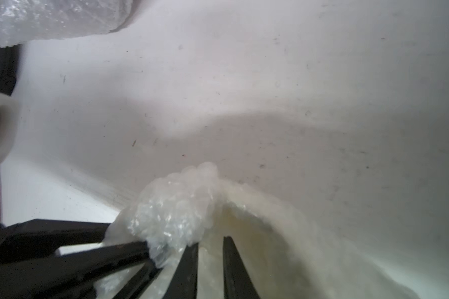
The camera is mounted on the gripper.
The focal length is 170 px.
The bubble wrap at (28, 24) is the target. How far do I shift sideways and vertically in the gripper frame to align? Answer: 165 mm to the left / 114 mm up
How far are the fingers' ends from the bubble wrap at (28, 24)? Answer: Around 232 mm
